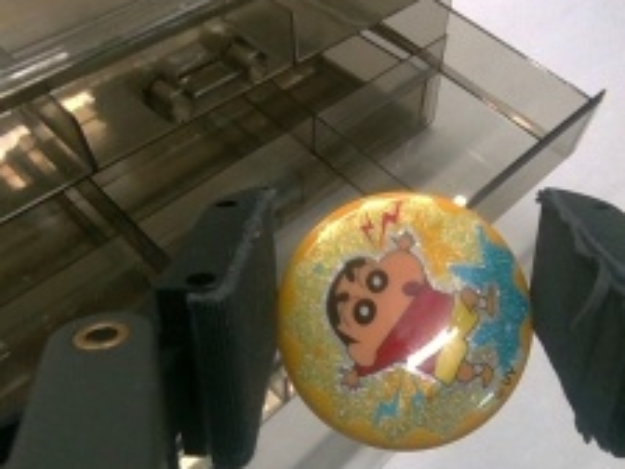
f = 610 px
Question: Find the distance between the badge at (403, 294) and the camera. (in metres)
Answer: About 0.101 metres.

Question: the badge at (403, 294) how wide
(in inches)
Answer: It measures about 1.7 inches.

